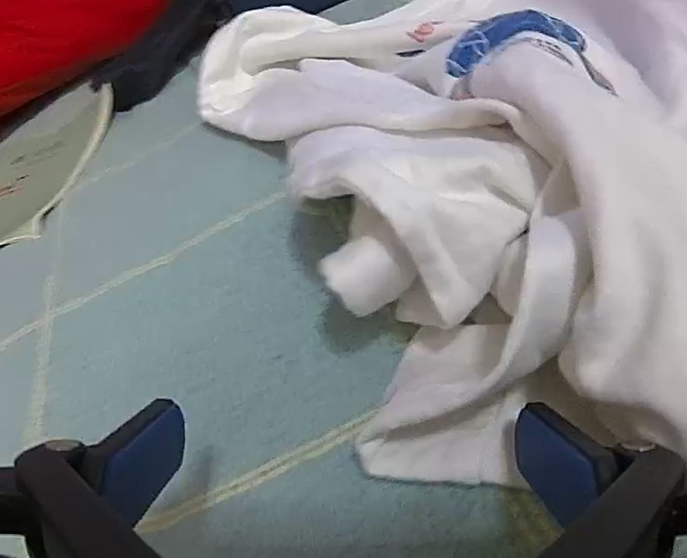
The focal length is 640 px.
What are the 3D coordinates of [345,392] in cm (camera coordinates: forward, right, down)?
(20.8, 0.1, 3.7)

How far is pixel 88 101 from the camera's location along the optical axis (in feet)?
1.883

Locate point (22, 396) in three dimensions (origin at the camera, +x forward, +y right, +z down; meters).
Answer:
(0.263, -0.146, 0.054)

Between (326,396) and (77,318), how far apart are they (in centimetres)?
15.3

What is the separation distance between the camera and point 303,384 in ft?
0.713

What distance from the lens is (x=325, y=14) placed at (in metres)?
0.534

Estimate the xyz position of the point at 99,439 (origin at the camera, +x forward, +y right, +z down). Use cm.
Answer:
(22.8, -9.3, 6.2)

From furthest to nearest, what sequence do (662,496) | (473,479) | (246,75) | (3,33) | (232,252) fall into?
1. (3,33)
2. (246,75)
3. (232,252)
4. (473,479)
5. (662,496)

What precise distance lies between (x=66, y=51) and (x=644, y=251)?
2.072ft

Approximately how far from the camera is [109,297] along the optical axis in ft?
0.987

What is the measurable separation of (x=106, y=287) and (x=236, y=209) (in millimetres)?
78

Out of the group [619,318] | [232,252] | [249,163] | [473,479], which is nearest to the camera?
[619,318]

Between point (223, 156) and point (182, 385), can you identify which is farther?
point (223, 156)

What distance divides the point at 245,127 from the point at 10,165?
300 mm

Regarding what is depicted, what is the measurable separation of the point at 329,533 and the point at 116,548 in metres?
0.112

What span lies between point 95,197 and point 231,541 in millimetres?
290

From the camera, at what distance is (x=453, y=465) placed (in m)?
0.173

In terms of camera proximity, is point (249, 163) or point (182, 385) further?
point (249, 163)

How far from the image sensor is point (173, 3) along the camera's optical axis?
1.905ft

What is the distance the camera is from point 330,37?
38.5 centimetres

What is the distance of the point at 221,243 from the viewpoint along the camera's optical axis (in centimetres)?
30.0

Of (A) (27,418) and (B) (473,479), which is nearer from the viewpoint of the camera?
(B) (473,479)

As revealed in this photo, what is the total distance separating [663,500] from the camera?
77 millimetres
